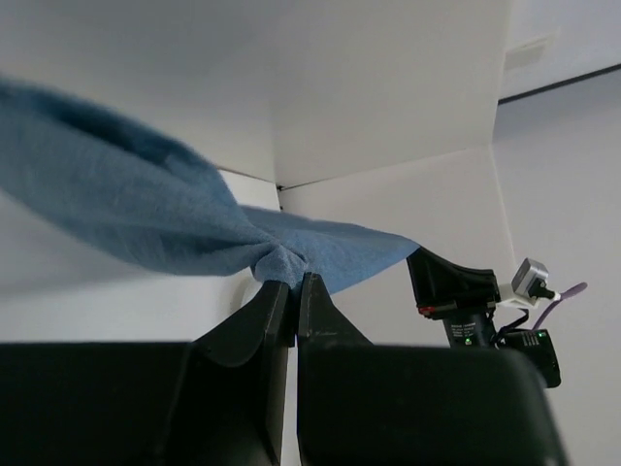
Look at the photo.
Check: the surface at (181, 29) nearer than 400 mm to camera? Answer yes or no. yes
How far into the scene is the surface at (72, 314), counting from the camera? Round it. roughly 46 cm
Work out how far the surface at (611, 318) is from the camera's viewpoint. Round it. roughly 82 cm
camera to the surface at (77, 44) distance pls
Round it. roughly 34 cm
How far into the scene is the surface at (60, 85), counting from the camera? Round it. roughly 40 cm
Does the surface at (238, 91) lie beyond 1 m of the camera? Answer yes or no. no
